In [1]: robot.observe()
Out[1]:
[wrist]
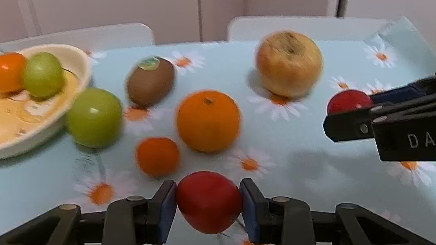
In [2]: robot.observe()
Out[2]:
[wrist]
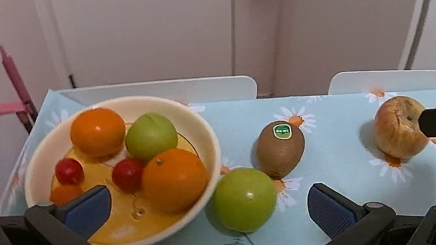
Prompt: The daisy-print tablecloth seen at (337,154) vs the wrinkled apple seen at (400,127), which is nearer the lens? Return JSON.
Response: {"estimate": "wrinkled apple"}

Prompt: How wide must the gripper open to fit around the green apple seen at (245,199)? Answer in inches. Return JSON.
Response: {"estimate_in": 2.1}

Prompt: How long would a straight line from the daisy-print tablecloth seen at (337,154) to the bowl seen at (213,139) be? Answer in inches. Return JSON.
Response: {"estimate_in": 5.6}

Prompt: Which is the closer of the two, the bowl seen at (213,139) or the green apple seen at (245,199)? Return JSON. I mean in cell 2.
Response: {"estimate": "green apple"}

